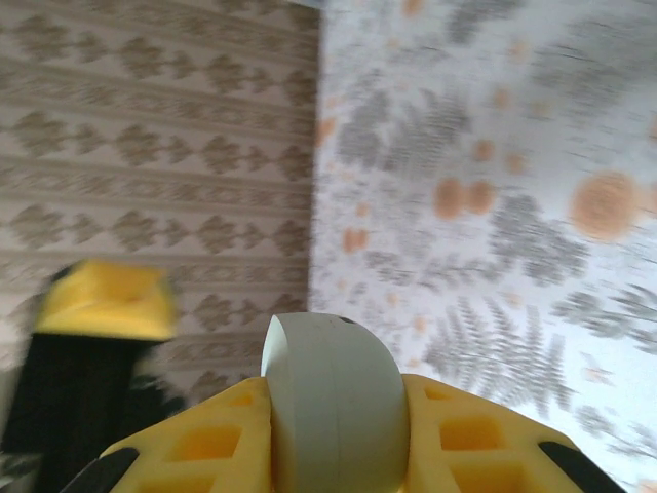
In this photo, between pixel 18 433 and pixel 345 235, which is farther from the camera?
pixel 345 235

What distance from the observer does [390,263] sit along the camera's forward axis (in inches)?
18.47

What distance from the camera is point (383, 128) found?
1.620ft

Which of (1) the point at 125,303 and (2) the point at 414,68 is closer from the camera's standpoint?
(1) the point at 125,303

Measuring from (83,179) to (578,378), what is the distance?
2.287ft

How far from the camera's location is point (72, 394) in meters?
0.179

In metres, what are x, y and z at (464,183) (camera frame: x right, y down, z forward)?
(0.119, -0.056, 0.359)

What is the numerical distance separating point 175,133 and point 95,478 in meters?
0.704

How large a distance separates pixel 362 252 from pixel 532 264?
26.4cm

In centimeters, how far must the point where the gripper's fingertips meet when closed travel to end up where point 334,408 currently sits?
2.4

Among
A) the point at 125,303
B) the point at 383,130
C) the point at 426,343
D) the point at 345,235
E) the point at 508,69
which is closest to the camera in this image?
the point at 125,303

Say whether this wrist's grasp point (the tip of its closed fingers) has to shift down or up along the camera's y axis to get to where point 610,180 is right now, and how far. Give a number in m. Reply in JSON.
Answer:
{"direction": "up", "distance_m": 0.076}

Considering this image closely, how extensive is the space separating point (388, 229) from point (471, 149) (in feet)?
0.497

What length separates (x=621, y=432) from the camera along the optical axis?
23.0cm

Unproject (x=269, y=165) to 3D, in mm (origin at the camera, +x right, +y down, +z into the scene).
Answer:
(-115, -149, 747)

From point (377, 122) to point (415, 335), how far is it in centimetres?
26.6

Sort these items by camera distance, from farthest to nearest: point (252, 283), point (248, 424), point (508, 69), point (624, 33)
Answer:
point (252, 283) → point (508, 69) → point (624, 33) → point (248, 424)

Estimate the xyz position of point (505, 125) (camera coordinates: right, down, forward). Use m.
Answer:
(0.138, -0.096, 0.317)

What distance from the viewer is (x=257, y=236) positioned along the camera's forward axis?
747 mm

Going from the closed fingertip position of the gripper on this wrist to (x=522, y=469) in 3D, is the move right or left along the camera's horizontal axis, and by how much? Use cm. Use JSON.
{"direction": "right", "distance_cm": 2.6}

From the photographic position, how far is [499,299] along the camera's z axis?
31.8 cm

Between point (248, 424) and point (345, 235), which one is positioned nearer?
point (248, 424)

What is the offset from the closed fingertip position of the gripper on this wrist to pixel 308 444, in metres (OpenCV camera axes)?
(-0.005, -0.002, -0.026)

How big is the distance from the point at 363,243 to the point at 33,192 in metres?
0.512

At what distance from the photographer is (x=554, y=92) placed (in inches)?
10.91

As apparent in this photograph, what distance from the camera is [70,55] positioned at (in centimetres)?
61.4

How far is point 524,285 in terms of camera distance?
29.7 centimetres
